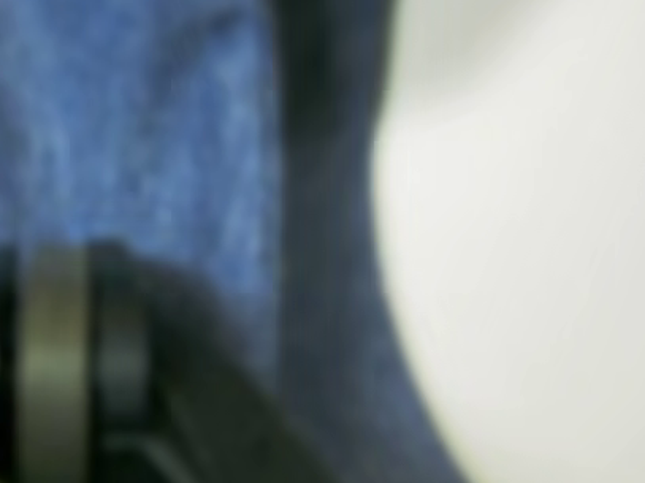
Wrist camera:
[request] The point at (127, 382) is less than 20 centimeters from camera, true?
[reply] yep
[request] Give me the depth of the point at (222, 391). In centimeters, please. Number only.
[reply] 8.8
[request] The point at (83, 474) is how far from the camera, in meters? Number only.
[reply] 0.085
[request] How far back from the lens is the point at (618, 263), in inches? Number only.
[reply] 5.7
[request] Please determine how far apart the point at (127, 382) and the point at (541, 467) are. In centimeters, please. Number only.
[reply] 7.7
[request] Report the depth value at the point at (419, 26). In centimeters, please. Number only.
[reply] 14.1
